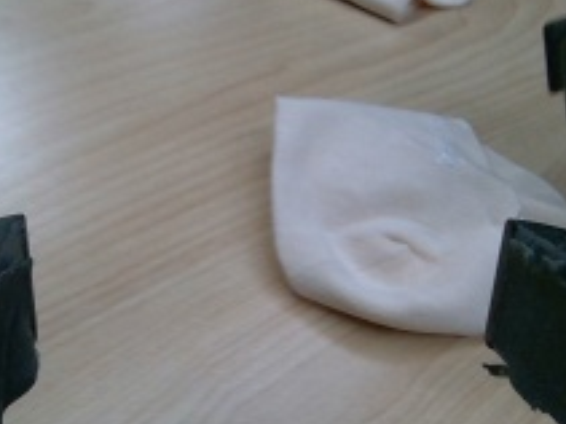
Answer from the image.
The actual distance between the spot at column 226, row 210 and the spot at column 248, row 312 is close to 4.2 cm.
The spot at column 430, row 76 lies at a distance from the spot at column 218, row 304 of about 17.5 cm.
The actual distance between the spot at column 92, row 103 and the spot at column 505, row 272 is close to 17.7 cm.
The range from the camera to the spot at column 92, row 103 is 22.5 cm.
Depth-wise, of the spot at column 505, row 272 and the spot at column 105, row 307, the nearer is the spot at column 505, row 272.
